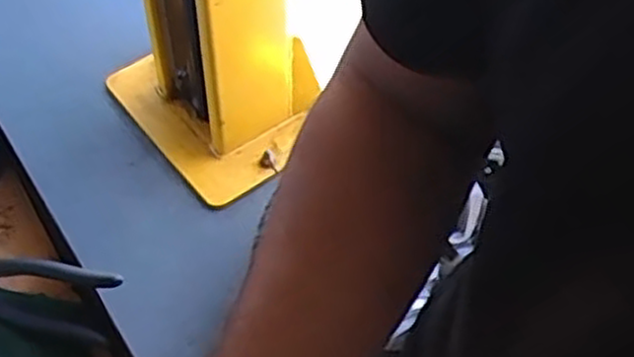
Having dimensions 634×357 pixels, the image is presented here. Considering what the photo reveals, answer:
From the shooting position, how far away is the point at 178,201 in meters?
1.650

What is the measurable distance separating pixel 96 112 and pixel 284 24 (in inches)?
20.33

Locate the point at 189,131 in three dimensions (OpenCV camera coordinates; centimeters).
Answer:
(-29.7, -10.9, 176.5)

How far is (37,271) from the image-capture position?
55.4 cm

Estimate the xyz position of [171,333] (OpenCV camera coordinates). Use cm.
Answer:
(-30.0, 31.6, 156.6)

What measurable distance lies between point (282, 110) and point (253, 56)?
217 mm

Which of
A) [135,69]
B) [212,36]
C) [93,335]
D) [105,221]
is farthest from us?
[135,69]

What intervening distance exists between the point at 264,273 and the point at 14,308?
267 millimetres

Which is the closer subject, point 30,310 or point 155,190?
point 30,310

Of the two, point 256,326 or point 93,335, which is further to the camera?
point 93,335

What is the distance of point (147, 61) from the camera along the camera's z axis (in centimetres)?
183.8

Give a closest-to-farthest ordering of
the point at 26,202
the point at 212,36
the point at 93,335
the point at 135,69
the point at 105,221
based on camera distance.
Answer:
the point at 93,335, the point at 26,202, the point at 212,36, the point at 105,221, the point at 135,69

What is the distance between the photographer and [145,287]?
152.8 centimetres

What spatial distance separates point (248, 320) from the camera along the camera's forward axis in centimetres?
38.3

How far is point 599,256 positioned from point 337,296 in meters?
0.241

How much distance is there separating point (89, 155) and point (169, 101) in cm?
22.2

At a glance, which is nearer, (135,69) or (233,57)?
(233,57)

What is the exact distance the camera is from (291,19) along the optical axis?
5.199 ft

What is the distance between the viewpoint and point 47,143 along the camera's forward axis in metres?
1.682

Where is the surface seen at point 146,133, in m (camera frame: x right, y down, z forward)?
(-0.398, -0.105, 1.760)

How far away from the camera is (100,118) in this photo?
68.66 inches

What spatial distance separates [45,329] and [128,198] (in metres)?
1.108

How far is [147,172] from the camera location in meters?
1.688
